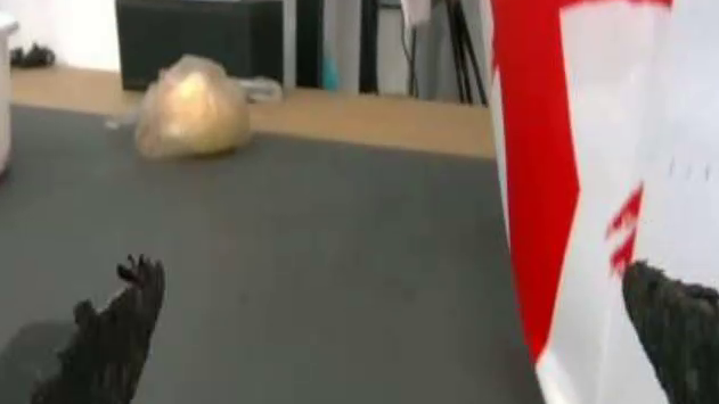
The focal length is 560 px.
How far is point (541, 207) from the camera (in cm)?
22.1
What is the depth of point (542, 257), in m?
0.225
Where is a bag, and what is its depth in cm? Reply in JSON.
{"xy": [694, 21], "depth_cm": 17.2}
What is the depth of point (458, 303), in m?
0.354
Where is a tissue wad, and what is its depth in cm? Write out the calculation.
Position in the image: (193, 114)
Edge pixels: (141, 108), (246, 103)
Size in pixels = sqrt((246 - 141)^2 + (108 - 103)^2) = 105 px
True size: about 9.9 cm
Depth = focal length * true size / size in pixels = 560 * 9.9 / 105 = 52.8 cm
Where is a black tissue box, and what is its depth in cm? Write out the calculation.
Position in the image: (162, 26)
Edge pixels: (119, 42), (283, 42)
Size in pixels = 283 - 119 = 164 px
True size: about 22.9 cm
Depth = focal length * true size / size in pixels = 560 * 22.9 / 164 = 78.2 cm
